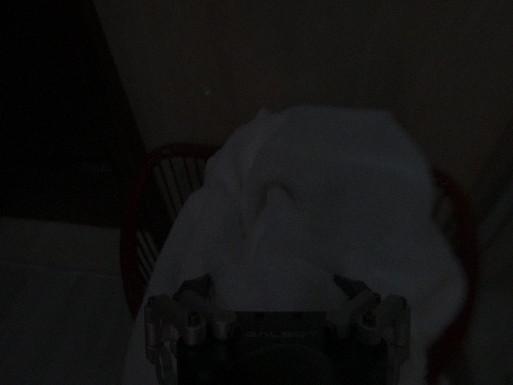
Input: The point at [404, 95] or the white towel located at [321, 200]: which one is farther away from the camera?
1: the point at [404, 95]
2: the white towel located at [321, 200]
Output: 1
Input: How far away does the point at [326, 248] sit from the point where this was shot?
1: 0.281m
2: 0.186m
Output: 2
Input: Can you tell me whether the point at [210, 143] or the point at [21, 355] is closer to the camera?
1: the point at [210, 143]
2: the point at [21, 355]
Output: 1
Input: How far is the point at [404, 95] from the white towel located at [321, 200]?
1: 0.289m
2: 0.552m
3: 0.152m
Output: 3
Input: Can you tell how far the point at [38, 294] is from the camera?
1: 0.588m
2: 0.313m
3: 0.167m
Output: 1
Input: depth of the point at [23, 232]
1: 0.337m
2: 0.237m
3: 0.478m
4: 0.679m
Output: 4
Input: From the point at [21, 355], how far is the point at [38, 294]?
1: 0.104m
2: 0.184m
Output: 1
